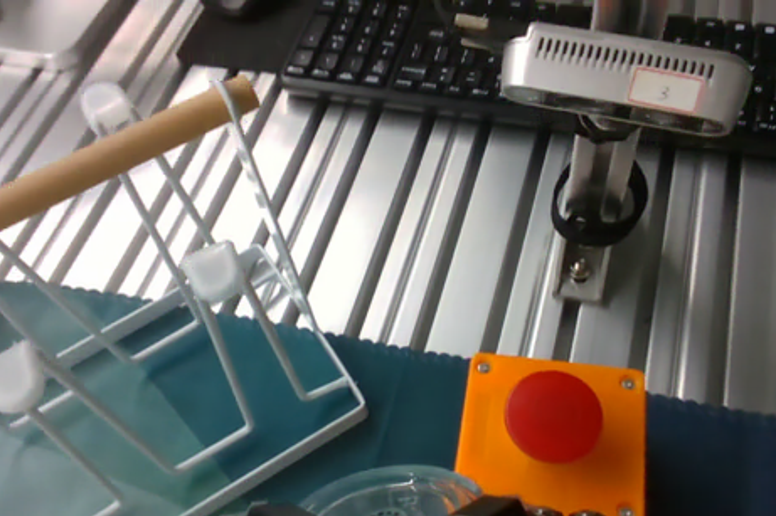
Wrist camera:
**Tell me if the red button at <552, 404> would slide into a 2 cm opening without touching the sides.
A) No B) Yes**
A)

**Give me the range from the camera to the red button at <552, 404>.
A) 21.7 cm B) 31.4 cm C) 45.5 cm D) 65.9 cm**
B)

